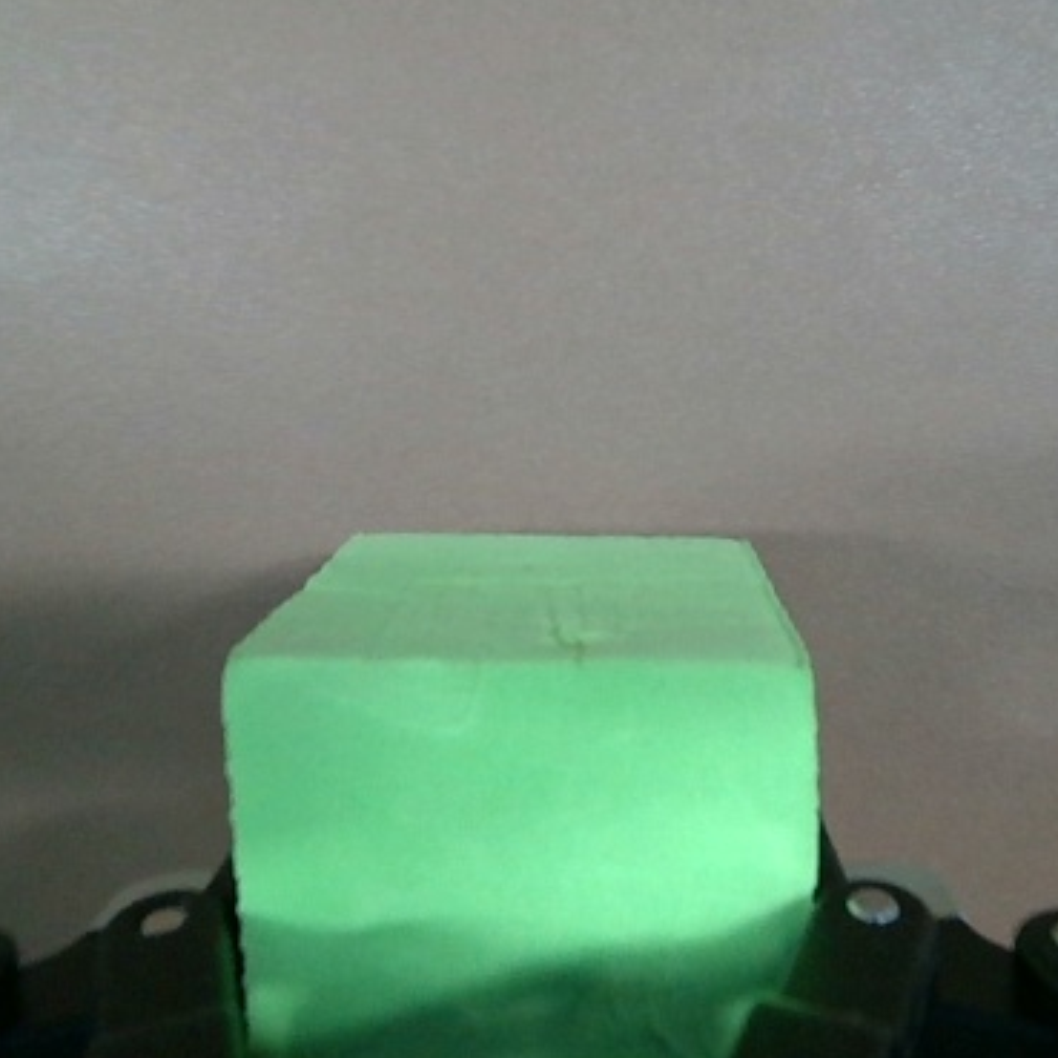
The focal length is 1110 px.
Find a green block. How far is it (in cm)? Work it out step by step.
Position in the image: (520, 758)
Edge pixels: (233, 804), (815, 804)
Span in pixels = 815 − 233 = 582 px
Real span ≈ 5.5 cm
Depth = focal length × real span / span in pixels = 1110 × 5.5 / 582 = 10.5 cm
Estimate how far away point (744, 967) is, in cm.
10.6
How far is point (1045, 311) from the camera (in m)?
0.199
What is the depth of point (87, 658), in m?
0.197
